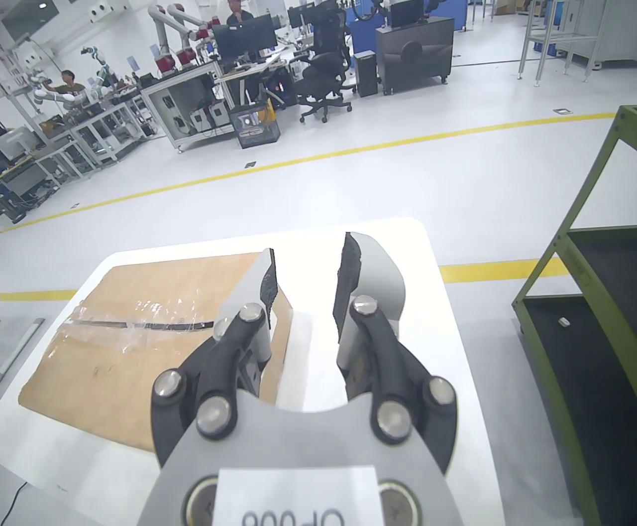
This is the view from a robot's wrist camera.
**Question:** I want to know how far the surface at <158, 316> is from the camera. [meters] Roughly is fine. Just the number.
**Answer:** 0.3

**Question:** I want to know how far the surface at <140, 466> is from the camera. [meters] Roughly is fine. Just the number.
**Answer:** 0.3

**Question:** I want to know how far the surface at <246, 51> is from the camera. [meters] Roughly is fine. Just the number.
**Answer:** 2.9

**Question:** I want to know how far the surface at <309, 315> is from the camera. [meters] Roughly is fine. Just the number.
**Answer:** 0.4

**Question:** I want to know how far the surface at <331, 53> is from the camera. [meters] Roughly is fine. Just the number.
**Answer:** 2.6

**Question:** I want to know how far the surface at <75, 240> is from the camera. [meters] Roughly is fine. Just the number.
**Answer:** 2.4

